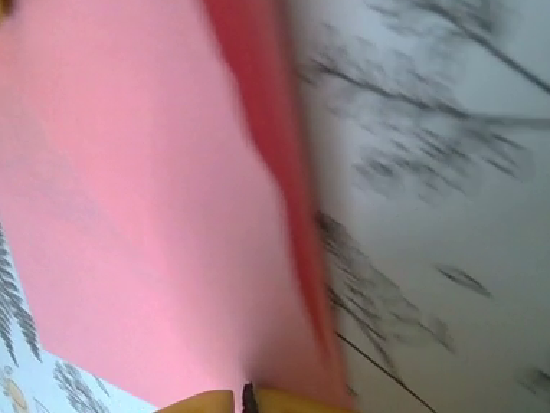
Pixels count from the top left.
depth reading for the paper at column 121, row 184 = 9 cm
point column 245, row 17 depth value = 7 cm
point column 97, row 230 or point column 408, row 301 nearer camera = Point column 408, row 301
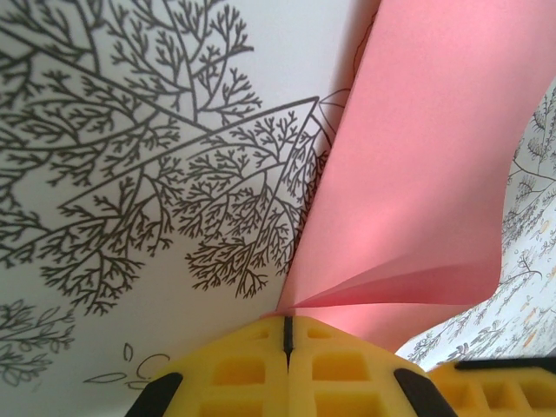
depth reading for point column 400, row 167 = 9 cm
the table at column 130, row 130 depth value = 5 cm
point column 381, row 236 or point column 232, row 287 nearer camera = Point column 232, row 287
